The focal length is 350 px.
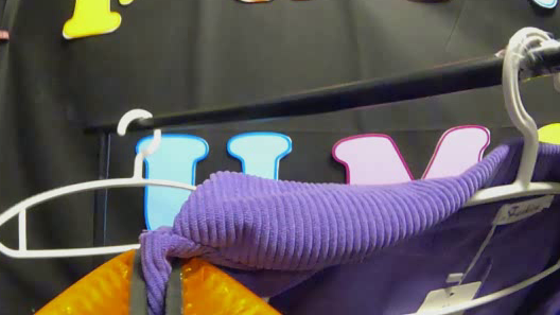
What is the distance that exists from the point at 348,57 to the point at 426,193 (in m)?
0.56

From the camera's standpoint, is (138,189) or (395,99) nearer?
(395,99)

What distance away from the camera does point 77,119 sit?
666 mm

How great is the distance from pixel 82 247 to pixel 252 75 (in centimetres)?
59.0

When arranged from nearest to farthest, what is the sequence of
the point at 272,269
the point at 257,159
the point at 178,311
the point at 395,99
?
the point at 178,311, the point at 272,269, the point at 395,99, the point at 257,159

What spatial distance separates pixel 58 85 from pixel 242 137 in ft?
1.56

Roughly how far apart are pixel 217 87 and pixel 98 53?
309 mm

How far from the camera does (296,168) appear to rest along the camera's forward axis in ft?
2.15

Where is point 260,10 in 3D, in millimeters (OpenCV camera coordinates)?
(-25, -347, 656)

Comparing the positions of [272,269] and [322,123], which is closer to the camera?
[272,269]

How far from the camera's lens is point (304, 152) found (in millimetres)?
655

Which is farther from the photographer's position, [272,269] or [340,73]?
[340,73]

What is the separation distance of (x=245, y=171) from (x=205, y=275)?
0.53 m

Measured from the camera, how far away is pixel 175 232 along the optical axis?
13.2 cm

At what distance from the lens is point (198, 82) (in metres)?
0.66

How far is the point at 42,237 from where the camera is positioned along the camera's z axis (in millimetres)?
685

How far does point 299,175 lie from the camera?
0.66 m

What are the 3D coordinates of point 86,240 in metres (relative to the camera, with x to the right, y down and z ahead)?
(-0.422, 0.240, 0.677)

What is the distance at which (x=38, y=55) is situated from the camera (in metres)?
0.67

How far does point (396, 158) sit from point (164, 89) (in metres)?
0.50

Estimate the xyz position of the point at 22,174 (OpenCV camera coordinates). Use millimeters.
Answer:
(-634, 81, 680)

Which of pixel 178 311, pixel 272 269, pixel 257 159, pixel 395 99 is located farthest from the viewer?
pixel 257 159

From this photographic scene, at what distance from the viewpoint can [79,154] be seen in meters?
0.67
